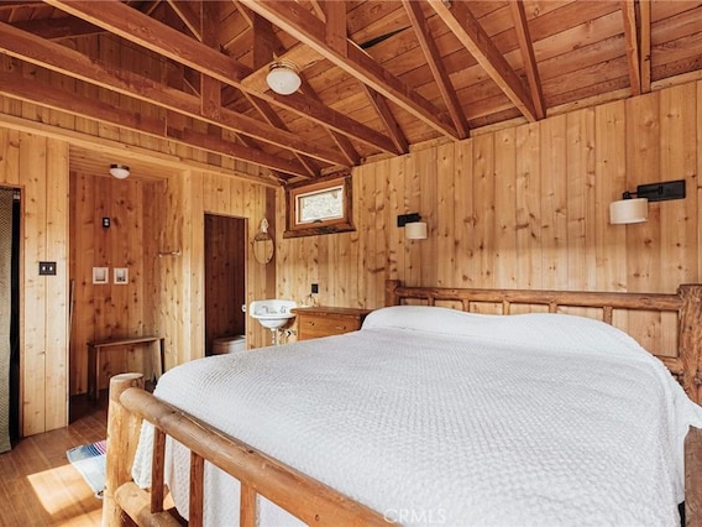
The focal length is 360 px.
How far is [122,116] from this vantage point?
2771mm

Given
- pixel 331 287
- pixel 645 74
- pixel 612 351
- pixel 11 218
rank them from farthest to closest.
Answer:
pixel 331 287
pixel 11 218
pixel 645 74
pixel 612 351

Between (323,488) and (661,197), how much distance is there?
8.84 ft

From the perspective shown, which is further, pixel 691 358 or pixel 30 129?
pixel 30 129

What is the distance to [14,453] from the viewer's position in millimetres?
2592

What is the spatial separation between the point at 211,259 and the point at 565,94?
15.5 feet

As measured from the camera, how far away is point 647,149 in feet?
7.80

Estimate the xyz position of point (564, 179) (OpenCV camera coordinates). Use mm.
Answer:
(1577, -617, 2671)

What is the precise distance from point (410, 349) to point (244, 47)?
3.11 meters

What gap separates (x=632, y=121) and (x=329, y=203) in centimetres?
282

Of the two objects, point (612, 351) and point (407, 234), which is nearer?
point (612, 351)

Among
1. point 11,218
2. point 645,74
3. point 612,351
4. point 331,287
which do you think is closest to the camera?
point 612,351

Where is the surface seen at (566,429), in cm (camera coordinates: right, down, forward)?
(59, 45, 98)

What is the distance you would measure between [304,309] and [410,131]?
2084 mm

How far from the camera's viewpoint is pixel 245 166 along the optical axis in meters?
4.46

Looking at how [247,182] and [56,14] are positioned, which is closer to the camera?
[56,14]

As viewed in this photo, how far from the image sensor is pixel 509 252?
2892mm

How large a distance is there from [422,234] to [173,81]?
3263 mm

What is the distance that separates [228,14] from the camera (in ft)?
10.7

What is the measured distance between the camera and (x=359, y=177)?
3952 millimetres

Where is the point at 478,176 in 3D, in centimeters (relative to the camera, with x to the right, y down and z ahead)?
(109, -74, 308)

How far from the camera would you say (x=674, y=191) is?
2262 millimetres

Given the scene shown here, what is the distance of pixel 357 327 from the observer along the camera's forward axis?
10.8 feet
